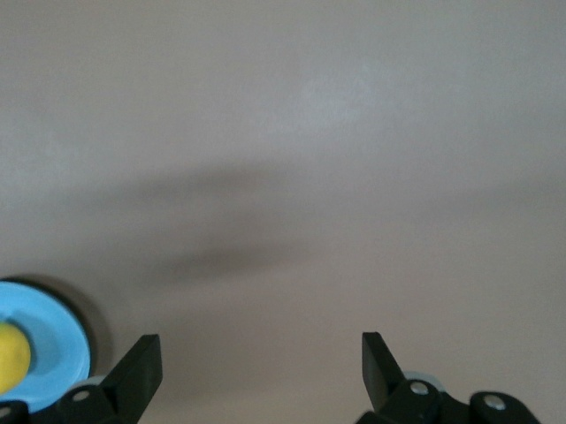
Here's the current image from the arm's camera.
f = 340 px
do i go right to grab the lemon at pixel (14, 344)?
Nope.
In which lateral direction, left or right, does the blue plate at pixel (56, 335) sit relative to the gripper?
Left.
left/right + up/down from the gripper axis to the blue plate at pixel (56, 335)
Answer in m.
Shift 0.287 m to the left and 0.132 m down.
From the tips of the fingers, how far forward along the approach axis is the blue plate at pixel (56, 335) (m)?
I'd say 0.270 m.
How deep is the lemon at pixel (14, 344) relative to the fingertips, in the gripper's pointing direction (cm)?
23.8 cm or so.
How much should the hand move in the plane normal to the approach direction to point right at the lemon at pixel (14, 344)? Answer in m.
The sideways and vertical offset from the gripper's axis to the lemon at pixel (14, 344) is 0.316 m to the left and 0.128 m down.
